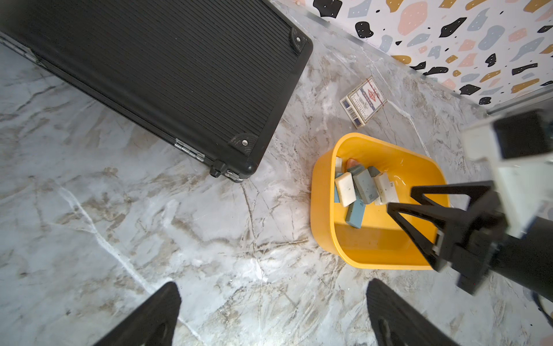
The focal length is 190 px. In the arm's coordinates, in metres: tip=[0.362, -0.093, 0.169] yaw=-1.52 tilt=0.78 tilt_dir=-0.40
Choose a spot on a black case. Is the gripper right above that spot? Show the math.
Black case: at (196, 67)
Where the gripper would land: (221, 251)
Gap right in the image: about -0.045 m
Gap up in the image: about 0.176 m
Image right, in the arm's axes = (cos(yaw), sin(yaw)) = (cos(-1.52), sin(-1.52)) = (0.051, -0.999)
Image up, in the arm's axes = (-sin(yaw), cos(yaw)) = (0.999, 0.051)
Move = gap right * image right + gap up * image up = -0.045 * (0.051, -0.999) + 0.176 * (0.999, 0.051) = (0.174, 0.054) m
New position = tip + move = (0.362, -0.093) + (0.174, 0.054) = (0.536, -0.039) m
Length of the move = sqrt(0.174^2 + 0.054^2) = 0.182 m
Lined up (within 0.02 m)? 0.182 >= 0.02, so no
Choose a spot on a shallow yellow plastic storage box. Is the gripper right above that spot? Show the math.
Shallow yellow plastic storage box: at (373, 246)
Where the gripper would land: (221, 251)
Gap right in the image: about 0.244 m
Gap up in the image: about -0.003 m
Image right, in the arm's axes = (cos(yaw), sin(yaw)) = (cos(-1.52), sin(-1.52)) = (0.051, -0.999)
Image up, in the arm's axes = (-sin(yaw), cos(yaw)) = (0.999, 0.051)
Move = gap right * image right + gap up * image up = 0.244 * (0.051, -0.999) + (-0.003) * (0.999, 0.051) = (0.009, -0.244) m
New position = tip + move = (0.362, -0.093) + (0.009, -0.244) = (0.371, -0.337) m
Length of the move = sqrt(0.009^2 + (-0.244)^2) = 0.244 m
Lined up (within 0.02 m)? 0.244 >= 0.02, so no
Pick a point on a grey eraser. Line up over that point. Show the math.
Grey eraser: at (365, 186)
Where the gripper would land: (221, 251)
Gap right in the image: about 0.193 m
Gap up in the image: about 0.080 m
Image right, in the arm's axes = (cos(yaw), sin(yaw)) = (cos(-1.52), sin(-1.52)) = (0.051, -0.999)
Image up, in the arm's axes = (-sin(yaw), cos(yaw)) = (0.999, 0.051)
Move = gap right * image right + gap up * image up = 0.193 * (0.051, -0.999) + 0.080 * (0.999, 0.051) = (0.090, -0.189) m
New position = tip + move = (0.362, -0.093) + (0.090, -0.189) = (0.452, -0.282) m
Length of the move = sqrt(0.090^2 + (-0.189)^2) = 0.209 m
Lined up before moving (within 0.02 m)? 0.209 >= 0.02, so no
